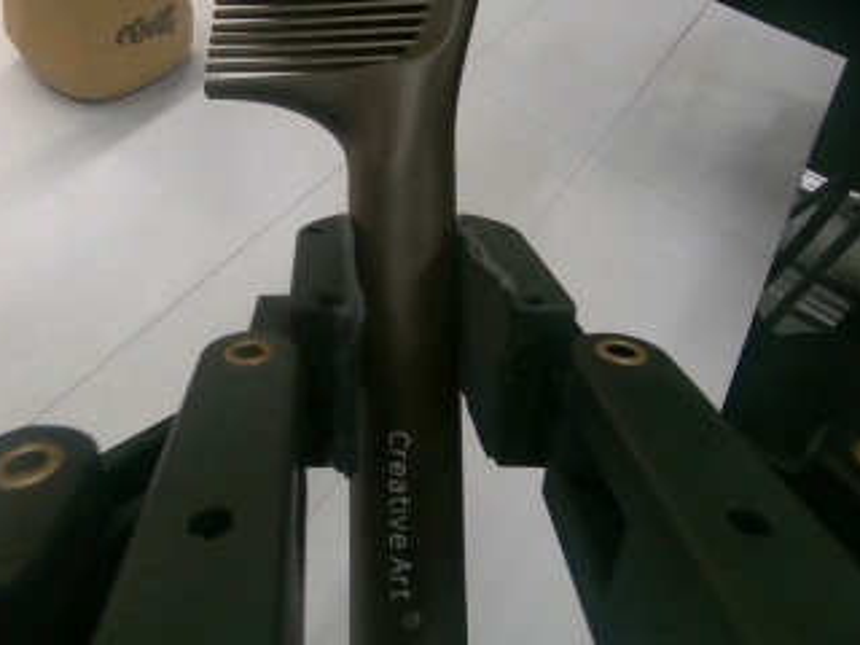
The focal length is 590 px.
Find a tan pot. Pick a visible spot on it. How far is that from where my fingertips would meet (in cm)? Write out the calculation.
Where the fingertips would meet: pixel (391, 297), depth: about 10.8 cm
Tan pot: pixel (98, 47), depth: about 25.3 cm
Ahead = object depth - fingertip depth = 25.3 - 10.8 = 14.5 cm
Right of the fingertips: about -12.2 cm
Down from the fingertips: about -11.6 cm
Distance = sqrt(ahead^2 + right^2 + down^2) = sqrt(14.5^2 + (-12.2)^2 + (-11.6)^2) = 22.2 cm
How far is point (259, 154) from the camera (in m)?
0.279
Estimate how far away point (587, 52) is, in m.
0.380
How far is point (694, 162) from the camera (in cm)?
33.5
